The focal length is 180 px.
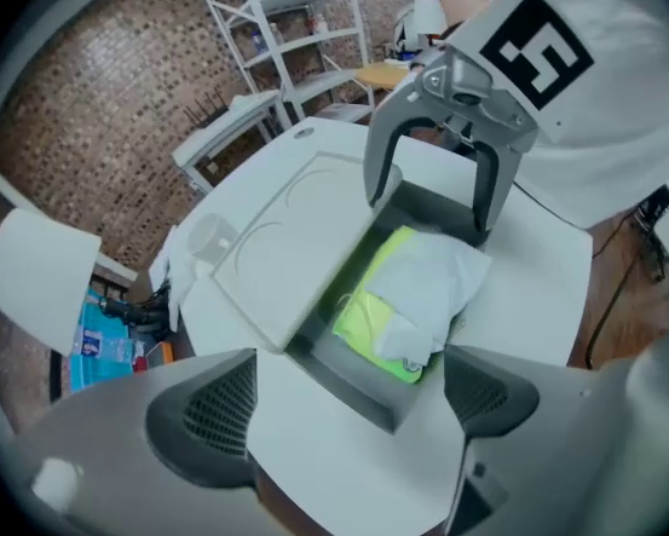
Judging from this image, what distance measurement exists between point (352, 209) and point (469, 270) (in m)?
0.14

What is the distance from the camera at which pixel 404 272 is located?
145 millimetres

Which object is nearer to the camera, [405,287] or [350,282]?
[405,287]

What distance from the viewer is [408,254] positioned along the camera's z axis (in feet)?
0.51

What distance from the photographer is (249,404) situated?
0.08 metres

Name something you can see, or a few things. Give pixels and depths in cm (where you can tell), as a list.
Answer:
- white tissue [438,293]: 12.8 cm
- yellow-green pack [370,322]: 14.9 cm
- grey container [352,384]

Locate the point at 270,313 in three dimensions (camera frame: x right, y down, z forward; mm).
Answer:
(-65, 46, 179)

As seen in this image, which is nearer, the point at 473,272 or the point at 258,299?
the point at 473,272

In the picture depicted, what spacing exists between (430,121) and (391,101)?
0.111ft

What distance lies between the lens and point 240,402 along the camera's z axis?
6.9 cm

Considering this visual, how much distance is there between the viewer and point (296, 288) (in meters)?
0.18

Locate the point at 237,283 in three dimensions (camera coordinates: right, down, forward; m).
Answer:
(-0.113, 0.019, 0.204)

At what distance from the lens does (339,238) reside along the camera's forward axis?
191 mm

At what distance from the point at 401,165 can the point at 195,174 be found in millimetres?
1286

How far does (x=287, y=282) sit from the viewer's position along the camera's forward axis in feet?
0.61

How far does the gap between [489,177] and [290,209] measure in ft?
0.72

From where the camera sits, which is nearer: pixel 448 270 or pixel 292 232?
pixel 448 270

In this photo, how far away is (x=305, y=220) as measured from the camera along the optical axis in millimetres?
212
